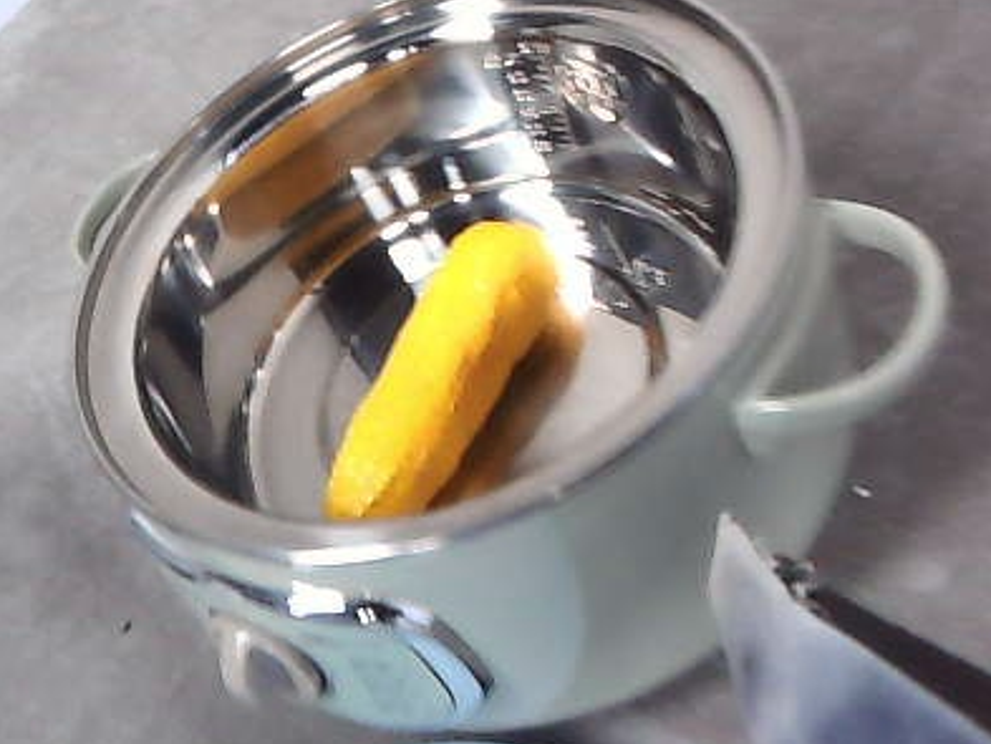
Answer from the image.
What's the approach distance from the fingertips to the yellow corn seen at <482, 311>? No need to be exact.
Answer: About 255 mm.
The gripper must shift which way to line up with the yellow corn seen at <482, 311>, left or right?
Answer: Right.
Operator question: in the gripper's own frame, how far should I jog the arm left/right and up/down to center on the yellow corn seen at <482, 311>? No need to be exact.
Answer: Right 52 mm, down 56 mm.
